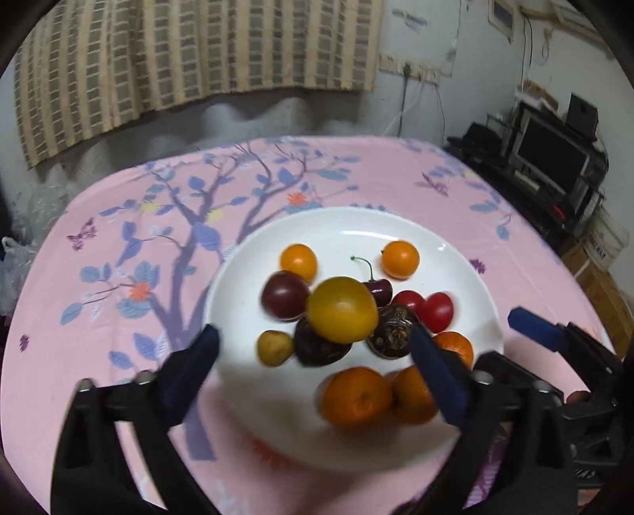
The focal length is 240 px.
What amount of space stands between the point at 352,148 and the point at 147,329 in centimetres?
47.3

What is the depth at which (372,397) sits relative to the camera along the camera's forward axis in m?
0.126

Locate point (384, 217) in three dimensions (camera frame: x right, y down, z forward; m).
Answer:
(0.082, -0.050, 0.270)

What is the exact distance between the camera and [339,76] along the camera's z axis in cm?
64.8

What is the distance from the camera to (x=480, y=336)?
0.177 metres

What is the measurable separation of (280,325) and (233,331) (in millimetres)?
41

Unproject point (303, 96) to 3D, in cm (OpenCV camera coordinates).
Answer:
(-3.7, -60.8, 75.7)

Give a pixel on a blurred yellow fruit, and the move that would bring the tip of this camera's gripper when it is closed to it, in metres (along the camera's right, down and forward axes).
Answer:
(342, 310), offset (0.015, -0.009, -0.007)

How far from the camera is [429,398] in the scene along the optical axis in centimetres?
11.9

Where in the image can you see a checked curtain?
(178, 60)

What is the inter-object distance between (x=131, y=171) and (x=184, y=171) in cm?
15.0

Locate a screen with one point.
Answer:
[555,155]

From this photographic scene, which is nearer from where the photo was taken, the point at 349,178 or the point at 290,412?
the point at 290,412

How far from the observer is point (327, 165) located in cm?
40.4

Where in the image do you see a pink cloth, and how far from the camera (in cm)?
(119, 317), 18.5 cm

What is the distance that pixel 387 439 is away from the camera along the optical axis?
0.130 meters

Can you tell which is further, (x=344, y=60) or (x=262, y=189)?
(x=344, y=60)

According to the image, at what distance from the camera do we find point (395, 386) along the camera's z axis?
13.5 cm

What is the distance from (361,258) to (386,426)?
16.6 centimetres

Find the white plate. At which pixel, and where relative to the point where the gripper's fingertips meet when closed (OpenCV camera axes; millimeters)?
[357, 226], offset (49, -73, 141)

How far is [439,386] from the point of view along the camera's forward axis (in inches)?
2.91

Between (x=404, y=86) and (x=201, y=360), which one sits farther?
(x=404, y=86)
